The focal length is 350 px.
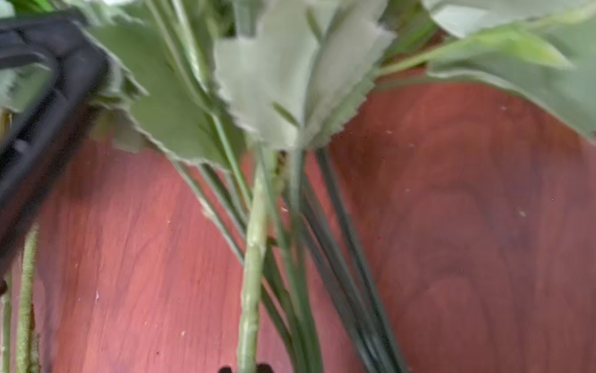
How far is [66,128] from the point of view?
0.080m

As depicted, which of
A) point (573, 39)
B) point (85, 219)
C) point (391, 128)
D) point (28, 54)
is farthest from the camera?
point (85, 219)

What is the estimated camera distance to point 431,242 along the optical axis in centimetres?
12.6

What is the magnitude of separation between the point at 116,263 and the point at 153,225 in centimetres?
3.0

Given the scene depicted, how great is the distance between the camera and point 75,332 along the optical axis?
0.177 metres

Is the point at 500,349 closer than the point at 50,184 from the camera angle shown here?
No

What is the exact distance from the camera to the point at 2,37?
0.072 m

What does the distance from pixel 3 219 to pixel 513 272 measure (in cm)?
14.1

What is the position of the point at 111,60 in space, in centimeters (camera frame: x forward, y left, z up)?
(8.3, 4.8, 3.0)

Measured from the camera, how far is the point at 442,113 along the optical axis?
0.134 m

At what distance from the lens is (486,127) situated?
12.8 cm

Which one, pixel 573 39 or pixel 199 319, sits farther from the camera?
pixel 199 319

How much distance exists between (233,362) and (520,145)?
0.412 feet

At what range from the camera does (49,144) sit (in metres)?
0.077

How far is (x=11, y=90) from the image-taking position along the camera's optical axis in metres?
0.083

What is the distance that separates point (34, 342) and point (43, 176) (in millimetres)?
149

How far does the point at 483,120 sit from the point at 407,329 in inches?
2.76

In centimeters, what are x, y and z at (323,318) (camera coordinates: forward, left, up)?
(13.3, -0.8, -4.5)

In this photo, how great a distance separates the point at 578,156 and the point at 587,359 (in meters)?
0.053

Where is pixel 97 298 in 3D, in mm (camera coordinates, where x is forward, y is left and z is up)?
(176, 109, -56)

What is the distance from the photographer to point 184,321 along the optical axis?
15.4 cm

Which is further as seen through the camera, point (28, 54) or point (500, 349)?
point (500, 349)

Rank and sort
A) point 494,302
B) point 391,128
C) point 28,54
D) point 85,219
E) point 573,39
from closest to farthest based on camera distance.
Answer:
1. point 28,54
2. point 573,39
3. point 494,302
4. point 391,128
5. point 85,219
